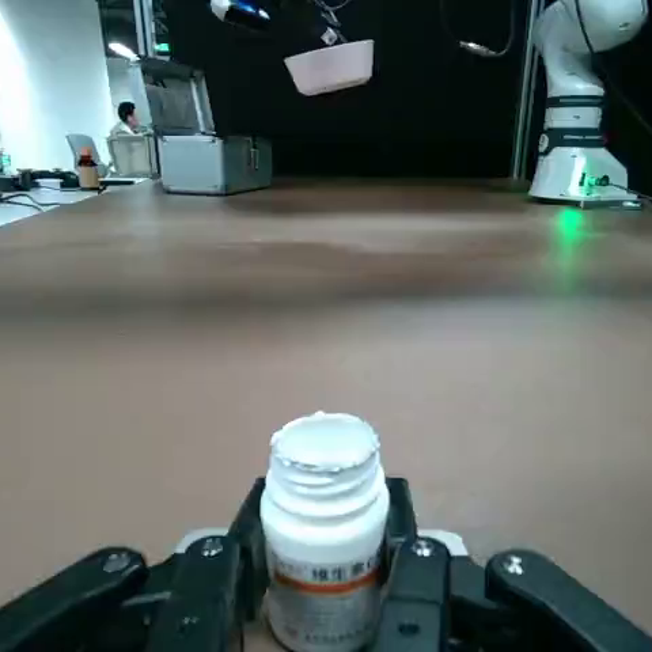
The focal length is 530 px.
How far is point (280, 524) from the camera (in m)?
0.124
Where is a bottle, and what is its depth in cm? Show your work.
Position in the image: (323, 510)
Opposite edges: (264, 531), (383, 531)
Apparent span = 383 - 264 = 119 px
Real span ≈ 2.9 cm
Depth = focal length × real span / apparent span = 530 × 2.9 / 119 = 12.9 cm
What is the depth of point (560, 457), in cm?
22.4
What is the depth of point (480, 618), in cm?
9.7
